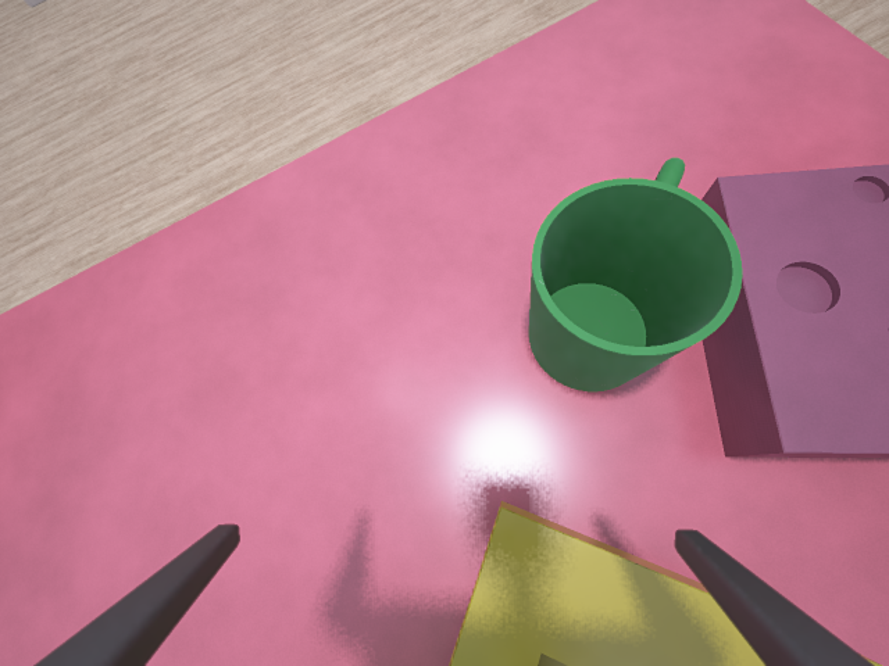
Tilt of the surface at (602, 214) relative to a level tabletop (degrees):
88
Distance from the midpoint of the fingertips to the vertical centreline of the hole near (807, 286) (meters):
0.18
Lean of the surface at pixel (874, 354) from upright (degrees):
90
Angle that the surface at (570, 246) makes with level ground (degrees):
88
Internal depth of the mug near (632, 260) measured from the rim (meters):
0.09
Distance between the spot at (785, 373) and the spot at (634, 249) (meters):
0.09
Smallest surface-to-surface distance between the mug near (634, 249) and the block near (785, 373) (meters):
0.02
